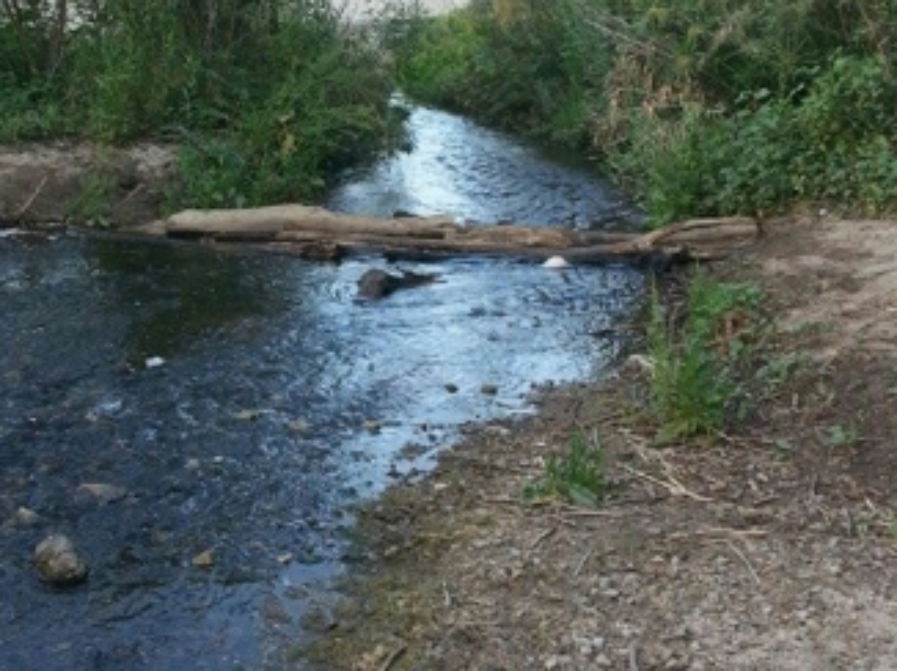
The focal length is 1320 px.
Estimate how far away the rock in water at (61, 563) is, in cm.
579.3
